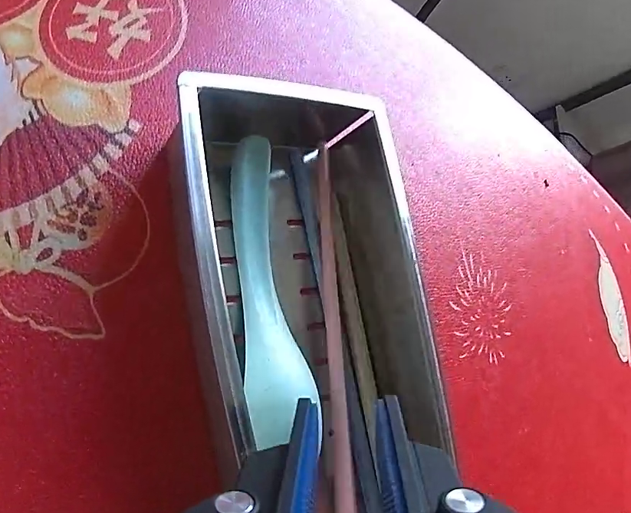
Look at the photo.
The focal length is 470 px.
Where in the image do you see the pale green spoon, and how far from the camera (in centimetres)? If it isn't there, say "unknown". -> <267, 297>, 19 centimetres
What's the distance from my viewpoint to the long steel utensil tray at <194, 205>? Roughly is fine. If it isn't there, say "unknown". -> roughly 15 centimetres
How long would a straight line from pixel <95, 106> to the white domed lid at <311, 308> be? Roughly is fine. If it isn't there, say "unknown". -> unknown
